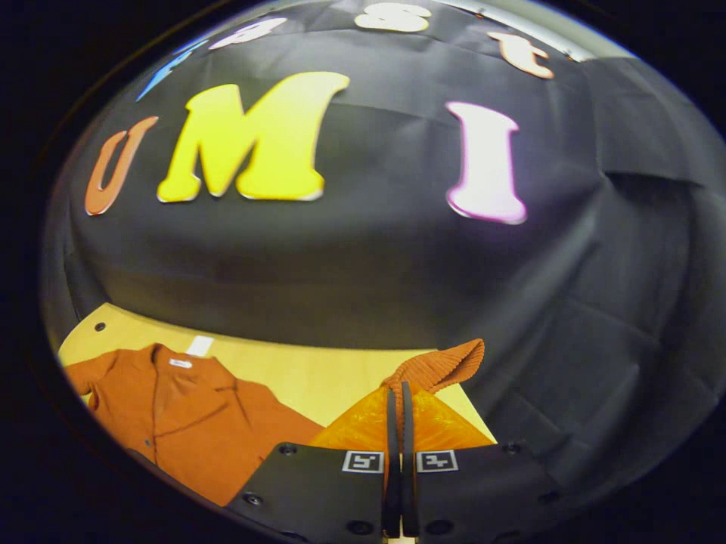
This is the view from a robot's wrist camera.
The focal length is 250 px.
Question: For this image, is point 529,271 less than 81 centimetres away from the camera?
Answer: Yes

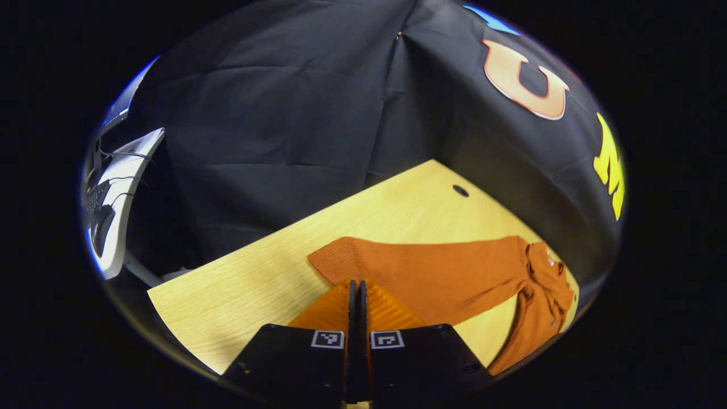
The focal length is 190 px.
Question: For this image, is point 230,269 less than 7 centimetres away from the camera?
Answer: No

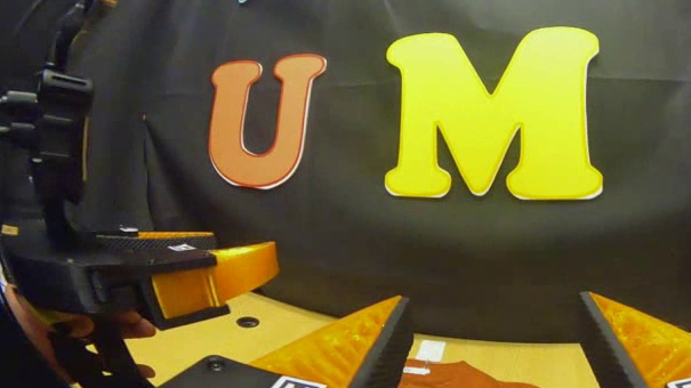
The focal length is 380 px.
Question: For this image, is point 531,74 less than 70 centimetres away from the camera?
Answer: Yes

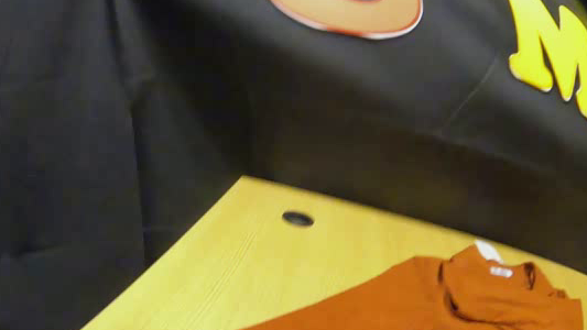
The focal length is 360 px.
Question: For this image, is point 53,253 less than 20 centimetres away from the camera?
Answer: No

